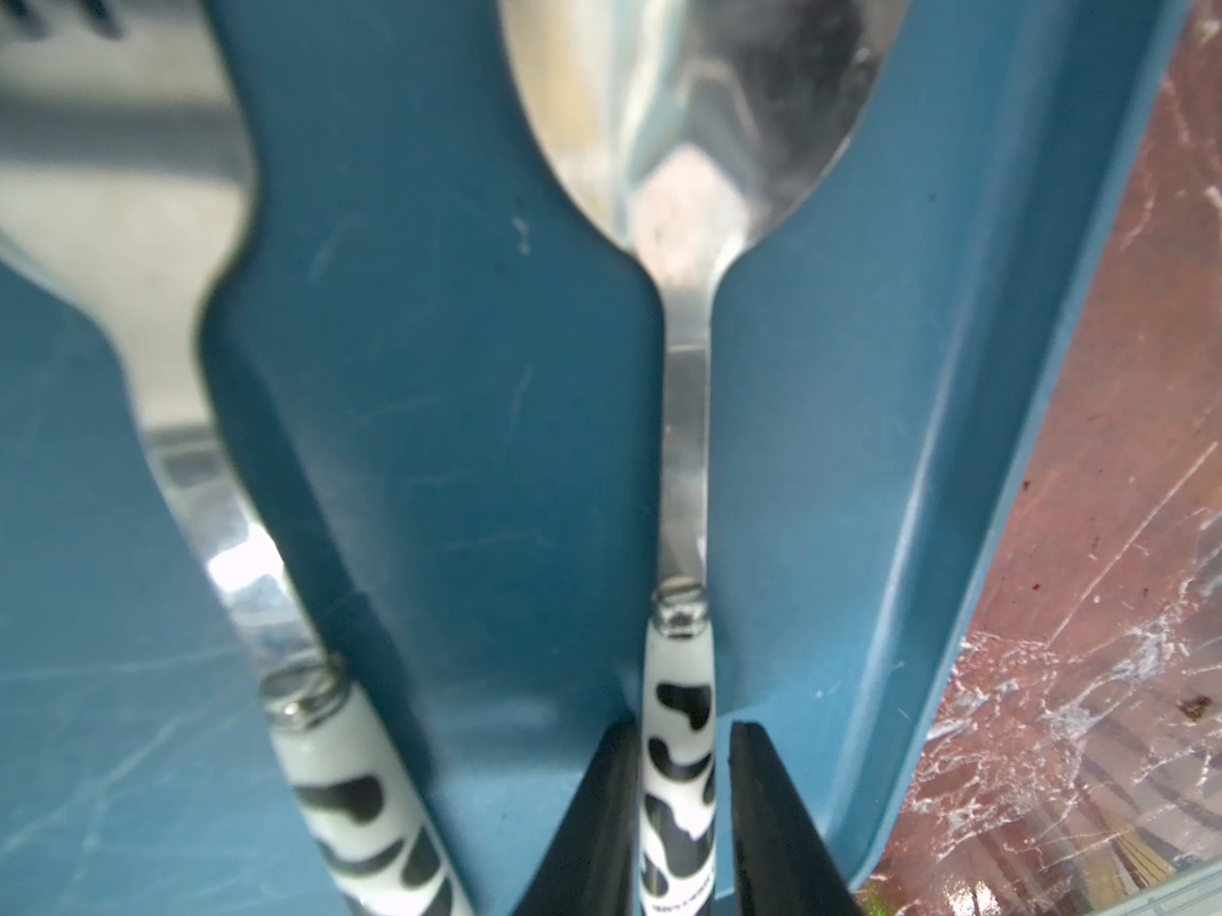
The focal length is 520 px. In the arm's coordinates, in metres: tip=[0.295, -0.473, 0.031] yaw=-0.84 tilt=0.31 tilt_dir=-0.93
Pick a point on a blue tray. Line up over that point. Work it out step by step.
Blue tray: pixel (462, 392)
Spot straight below the gripper: (683, 745)
Offset right in the image ~ -0.026 m
Offset up in the image ~ 0.067 m
Image right, in the arm's axes = (cos(yaw), sin(yaw)) = (cos(-0.84), sin(-0.84)) = (0.667, -0.745)
Image up, in the arm's axes = (-sin(yaw), cos(yaw)) = (0.745, 0.667)
Move = offset right * image right + offset up * image up = -0.026 * (0.667, -0.745) + 0.067 * (0.745, 0.667) = (0.033, 0.064) m
Goal = tip + move = (0.295, -0.473) + (0.033, 0.064) = (0.328, -0.409) m
Distance to move = sqrt(0.033**2 + 0.064**2) = 0.072 m
Lined up to begin with (within 0.02 m)? 0.072 >= 0.02, so no
